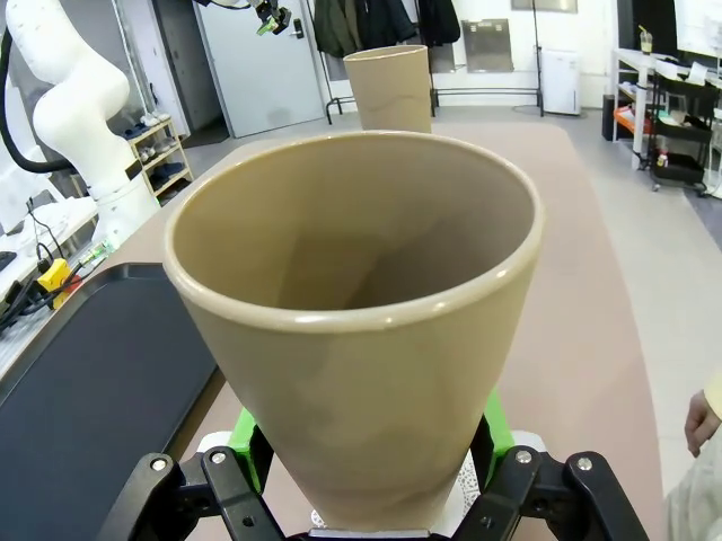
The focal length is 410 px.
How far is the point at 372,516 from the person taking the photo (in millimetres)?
113

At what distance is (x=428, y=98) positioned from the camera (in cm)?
39.0

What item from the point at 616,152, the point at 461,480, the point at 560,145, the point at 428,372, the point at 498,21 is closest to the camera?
the point at 428,372

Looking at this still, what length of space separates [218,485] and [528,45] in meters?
3.962

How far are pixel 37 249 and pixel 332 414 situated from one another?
3.582ft

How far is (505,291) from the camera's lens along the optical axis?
6.3 centimetres

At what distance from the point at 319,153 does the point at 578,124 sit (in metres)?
3.563

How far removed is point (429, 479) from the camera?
0.326ft

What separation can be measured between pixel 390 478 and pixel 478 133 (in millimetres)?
571

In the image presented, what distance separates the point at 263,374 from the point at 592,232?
358mm

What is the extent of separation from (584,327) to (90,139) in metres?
0.734

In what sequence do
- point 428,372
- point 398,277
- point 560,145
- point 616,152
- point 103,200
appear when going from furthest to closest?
point 616,152 > point 103,200 > point 560,145 > point 398,277 > point 428,372

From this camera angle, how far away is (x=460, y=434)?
0.295 feet

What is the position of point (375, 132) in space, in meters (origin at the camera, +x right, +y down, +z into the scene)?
(0.003, -0.042, 0.108)

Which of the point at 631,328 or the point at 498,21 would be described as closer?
the point at 631,328

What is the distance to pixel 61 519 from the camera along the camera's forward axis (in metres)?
0.190

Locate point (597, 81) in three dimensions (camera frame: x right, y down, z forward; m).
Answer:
(2.147, -1.865, 2.990)

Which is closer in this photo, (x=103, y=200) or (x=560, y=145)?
(x=560, y=145)

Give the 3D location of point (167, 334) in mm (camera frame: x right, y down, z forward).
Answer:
(-171, 43, 329)

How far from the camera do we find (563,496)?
3.35 inches

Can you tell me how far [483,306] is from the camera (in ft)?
0.201

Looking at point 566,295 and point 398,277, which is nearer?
point 398,277

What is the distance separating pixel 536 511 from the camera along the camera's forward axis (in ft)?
0.292
